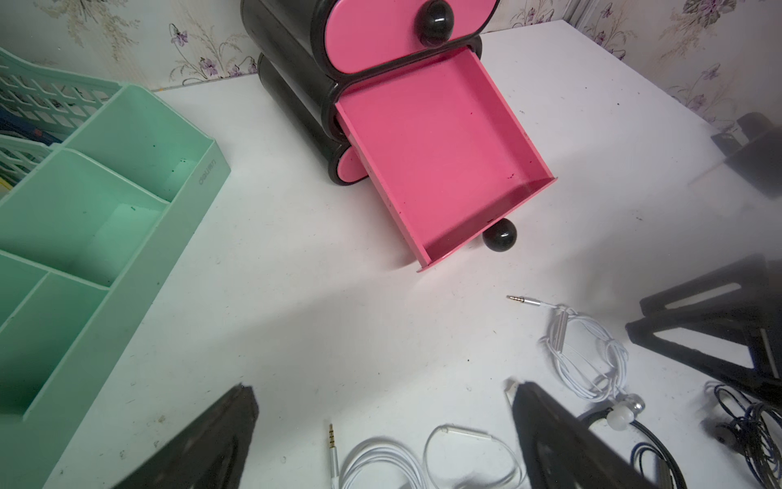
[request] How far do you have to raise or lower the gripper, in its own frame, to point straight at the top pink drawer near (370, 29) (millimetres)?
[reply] up: 127 millimetres
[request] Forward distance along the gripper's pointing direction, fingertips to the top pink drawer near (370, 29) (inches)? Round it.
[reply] 7 inches
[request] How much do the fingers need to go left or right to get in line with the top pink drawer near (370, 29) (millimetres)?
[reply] left: 11 millimetres
